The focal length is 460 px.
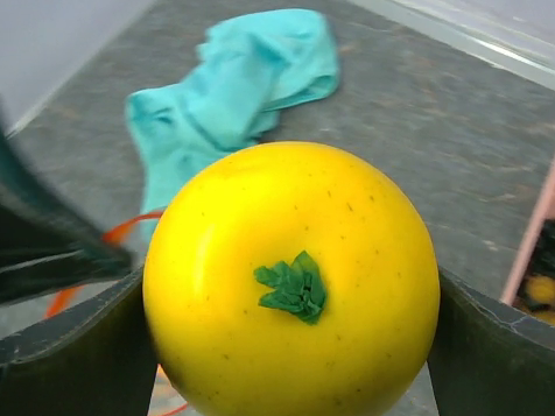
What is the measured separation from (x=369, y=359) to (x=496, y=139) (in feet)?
1.616

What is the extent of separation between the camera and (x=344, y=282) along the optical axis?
0.093 metres

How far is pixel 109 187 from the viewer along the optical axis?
610 mm

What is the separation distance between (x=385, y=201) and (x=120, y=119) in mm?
619

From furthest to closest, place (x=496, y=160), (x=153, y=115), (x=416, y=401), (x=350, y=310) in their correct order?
(x=153, y=115) > (x=496, y=160) > (x=416, y=401) > (x=350, y=310)

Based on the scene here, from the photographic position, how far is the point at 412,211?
110mm

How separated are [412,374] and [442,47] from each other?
57.2cm

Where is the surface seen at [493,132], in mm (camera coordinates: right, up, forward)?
(251, 88, 516)

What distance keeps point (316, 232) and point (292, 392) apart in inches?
1.31

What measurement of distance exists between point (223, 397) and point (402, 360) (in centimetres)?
3.9

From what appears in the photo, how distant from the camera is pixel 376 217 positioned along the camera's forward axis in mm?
100

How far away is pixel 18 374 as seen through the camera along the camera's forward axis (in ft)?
0.224

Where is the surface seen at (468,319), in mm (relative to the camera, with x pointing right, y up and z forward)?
(44, -26, 102)

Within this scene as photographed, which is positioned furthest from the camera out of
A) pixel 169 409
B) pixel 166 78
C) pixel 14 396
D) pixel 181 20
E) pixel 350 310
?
pixel 181 20

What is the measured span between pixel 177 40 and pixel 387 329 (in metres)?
0.692

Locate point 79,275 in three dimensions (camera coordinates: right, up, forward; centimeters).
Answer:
(-11.2, -3.8, 26.2)

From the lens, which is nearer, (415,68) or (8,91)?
(415,68)

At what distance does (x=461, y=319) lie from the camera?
106 mm

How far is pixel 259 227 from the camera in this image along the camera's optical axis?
95 mm

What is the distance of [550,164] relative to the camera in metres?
0.484

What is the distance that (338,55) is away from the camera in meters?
0.617

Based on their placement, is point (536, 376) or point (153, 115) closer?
point (536, 376)

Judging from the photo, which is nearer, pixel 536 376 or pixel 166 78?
pixel 536 376
